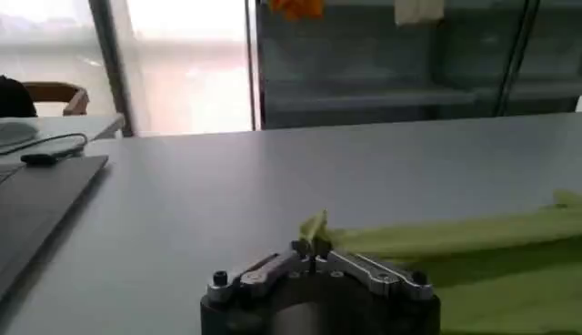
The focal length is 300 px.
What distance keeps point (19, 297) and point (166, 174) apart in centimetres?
21.9

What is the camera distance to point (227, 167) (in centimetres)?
44.7

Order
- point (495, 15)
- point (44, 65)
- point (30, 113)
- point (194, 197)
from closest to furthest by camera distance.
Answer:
1. point (194, 197)
2. point (495, 15)
3. point (30, 113)
4. point (44, 65)

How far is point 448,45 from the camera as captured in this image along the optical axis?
142.5cm

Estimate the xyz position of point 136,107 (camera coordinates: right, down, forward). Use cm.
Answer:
(-84.6, -34.5, 162.7)

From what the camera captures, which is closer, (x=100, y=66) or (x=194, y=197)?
(x=194, y=197)

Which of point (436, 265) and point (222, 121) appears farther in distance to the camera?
point (222, 121)

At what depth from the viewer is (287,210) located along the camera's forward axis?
0.34 meters

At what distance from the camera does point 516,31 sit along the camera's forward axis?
1.09 meters

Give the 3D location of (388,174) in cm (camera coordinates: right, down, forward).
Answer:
(13.6, 0.4, 42.1)

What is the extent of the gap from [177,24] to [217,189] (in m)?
1.42

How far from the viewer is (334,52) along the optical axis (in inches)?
56.99

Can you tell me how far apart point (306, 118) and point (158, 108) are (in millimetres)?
821

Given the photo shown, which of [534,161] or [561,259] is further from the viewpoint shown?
[534,161]

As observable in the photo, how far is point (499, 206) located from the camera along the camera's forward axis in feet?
1.12

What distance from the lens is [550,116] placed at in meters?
0.69

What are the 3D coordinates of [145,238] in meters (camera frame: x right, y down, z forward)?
(-0.143, 0.065, 0.292)

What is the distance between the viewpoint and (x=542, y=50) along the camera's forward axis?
1596mm

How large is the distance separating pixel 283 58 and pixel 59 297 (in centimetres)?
135.2

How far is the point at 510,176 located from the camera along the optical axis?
0.41 metres

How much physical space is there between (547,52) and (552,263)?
1916 mm

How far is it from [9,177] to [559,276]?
0.60m

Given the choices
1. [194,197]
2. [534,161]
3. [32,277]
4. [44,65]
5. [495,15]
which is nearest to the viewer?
[32,277]
